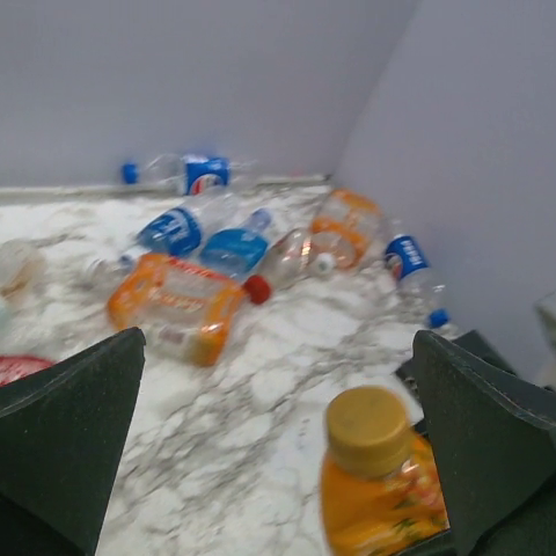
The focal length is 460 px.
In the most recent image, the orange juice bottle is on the right.
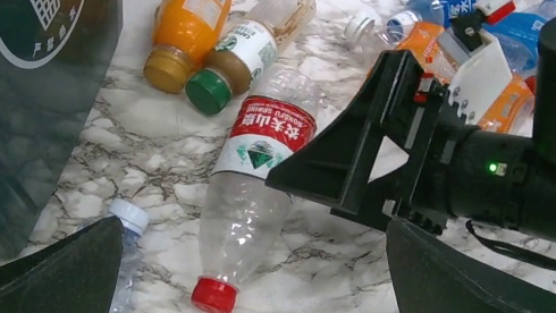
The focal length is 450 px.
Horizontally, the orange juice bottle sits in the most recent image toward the left.
